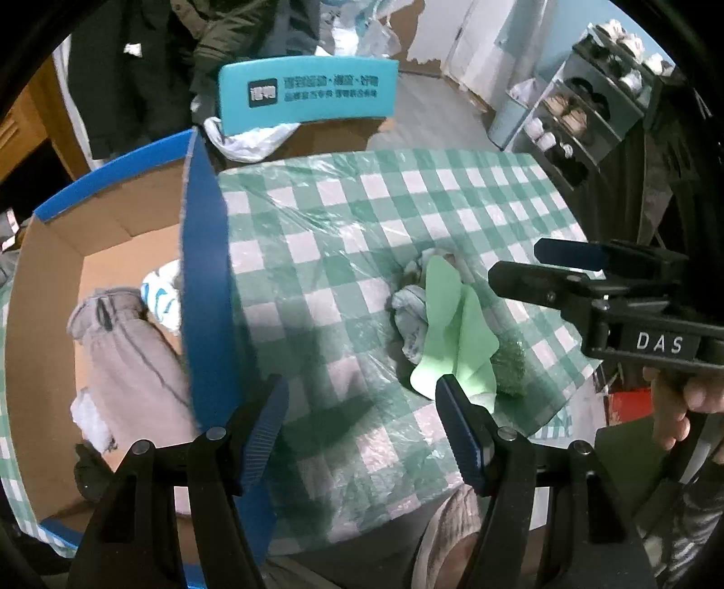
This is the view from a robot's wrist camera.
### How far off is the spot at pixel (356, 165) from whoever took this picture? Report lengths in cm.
32.0 centimetres.

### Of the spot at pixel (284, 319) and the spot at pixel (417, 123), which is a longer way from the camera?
The spot at pixel (417, 123).

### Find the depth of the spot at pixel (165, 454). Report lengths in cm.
6.2 centimetres.

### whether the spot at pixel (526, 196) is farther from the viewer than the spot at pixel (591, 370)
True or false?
True.

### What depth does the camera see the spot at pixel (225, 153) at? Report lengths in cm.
39.8 centimetres.

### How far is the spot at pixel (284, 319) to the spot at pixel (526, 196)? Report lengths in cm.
44.0 centimetres.

